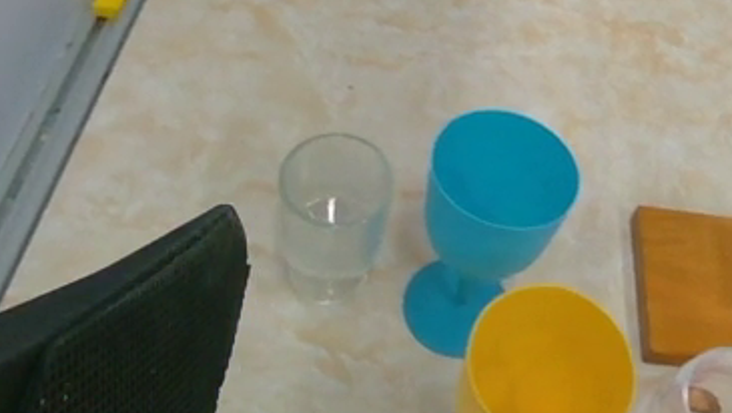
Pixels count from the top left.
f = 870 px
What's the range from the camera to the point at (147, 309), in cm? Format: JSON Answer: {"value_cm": 11}
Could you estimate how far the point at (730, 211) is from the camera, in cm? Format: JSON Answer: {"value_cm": 67}
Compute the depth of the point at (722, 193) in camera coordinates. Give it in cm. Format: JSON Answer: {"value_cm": 68}
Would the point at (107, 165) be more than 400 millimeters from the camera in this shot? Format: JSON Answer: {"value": true}
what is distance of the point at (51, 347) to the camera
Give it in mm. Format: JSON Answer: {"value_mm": 92}
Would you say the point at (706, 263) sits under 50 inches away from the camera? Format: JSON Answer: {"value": true}
